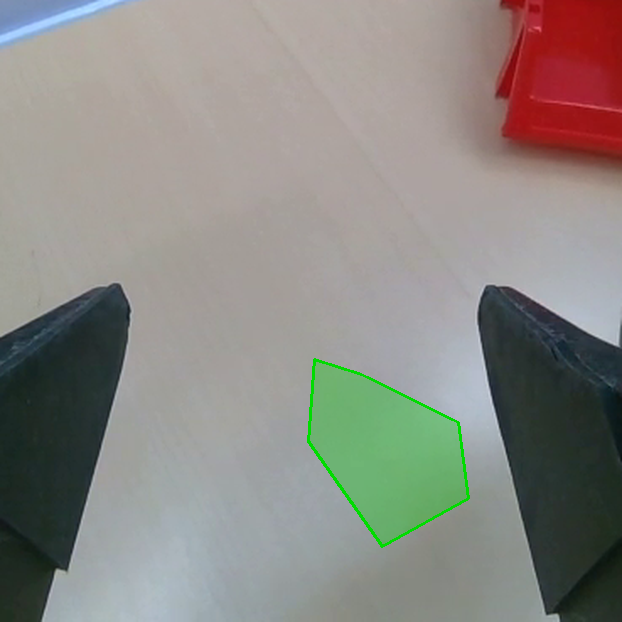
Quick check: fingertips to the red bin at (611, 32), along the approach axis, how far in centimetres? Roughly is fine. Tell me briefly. 34cm.
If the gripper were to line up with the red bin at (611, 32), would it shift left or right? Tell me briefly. It's right for the red bin at (611, 32).
